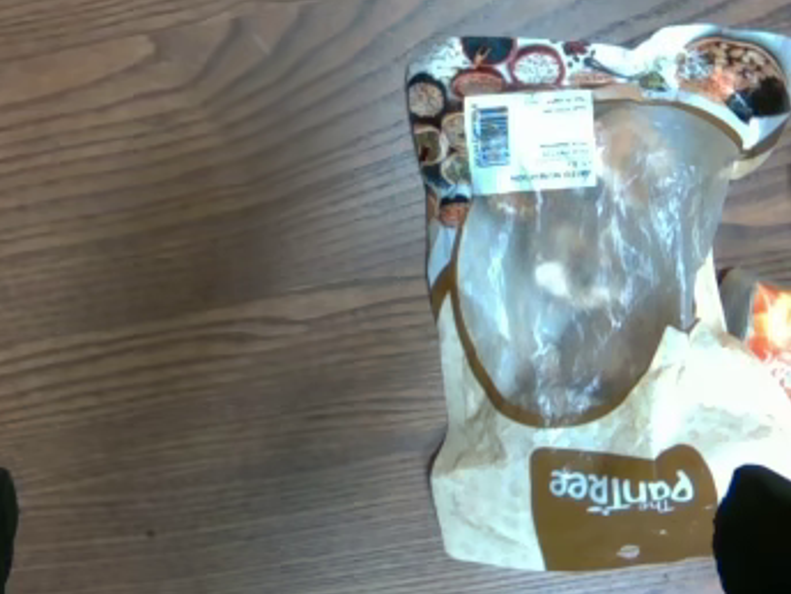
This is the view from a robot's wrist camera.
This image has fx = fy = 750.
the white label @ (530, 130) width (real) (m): 0.05
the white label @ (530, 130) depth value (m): 0.29
